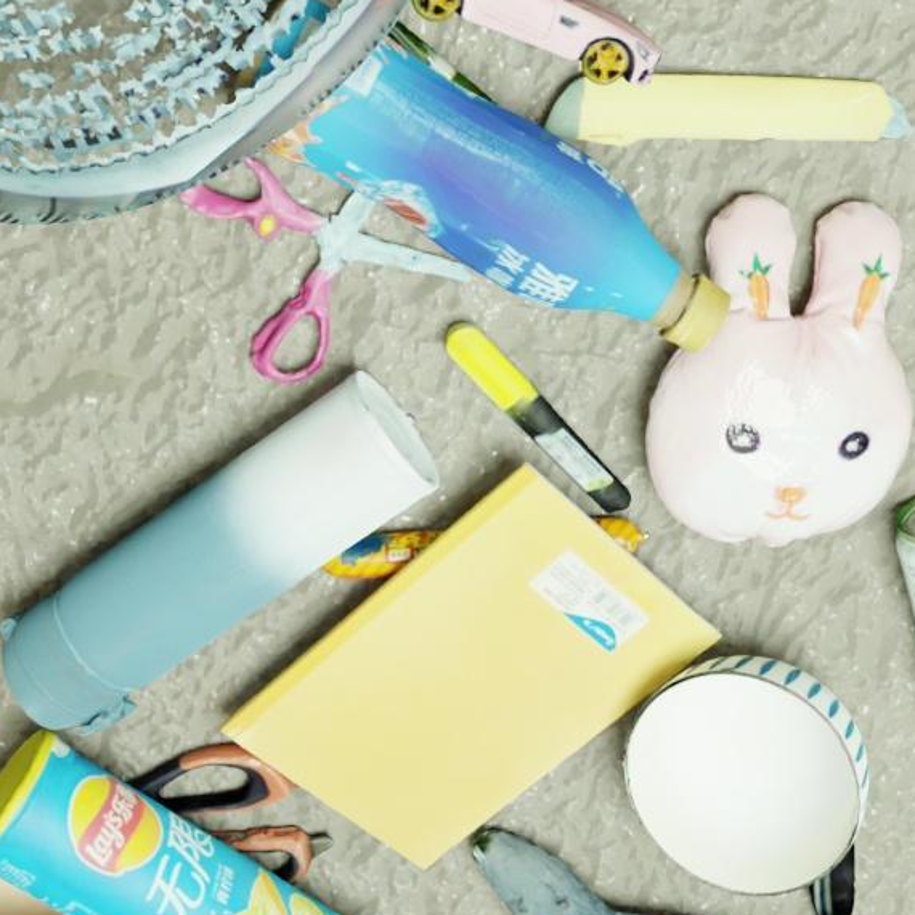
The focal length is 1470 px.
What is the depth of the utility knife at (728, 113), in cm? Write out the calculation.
Opposite edges: (548, 113), (902, 106)
Real span across the view ≈ 15.1 cm
Span in the image = √((902 - 548)² + (113 - 106)²) = 354 px
Depth = focal length × real span / span in the image = 1470 × 15.1 / 354 = 62.7 cm
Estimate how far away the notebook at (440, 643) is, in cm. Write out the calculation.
Opposite edges: (326, 806), (622, 548)
Real span across the view ≈ 19.3 cm
Span in the image = √((622 - 326)² + (806 - 548)²) = 393 px
Depth = focal length × real span / span in the image = 1470 × 19.3 / 393 = 72.2 cm
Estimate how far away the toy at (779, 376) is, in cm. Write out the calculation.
Opposite edges: (774, 198), (774, 547)
Real span across the view ≈ 15.7 cm
Span in the image = 547 - 198 = 349 px
Depth = focal length × real span / span in the image = 1470 × 15.7 / 349 = 66.1 cm
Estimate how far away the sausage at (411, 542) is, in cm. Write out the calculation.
Opposite edges: (324, 566), (644, 531)
Real span across the view ≈ 15.4 cm
Span in the image = √((644 - 324)² + (566 - 531)²) = 322 px
Depth = focal length × real span / span in the image = 1470 × 15.4 / 322 = 70.3 cm
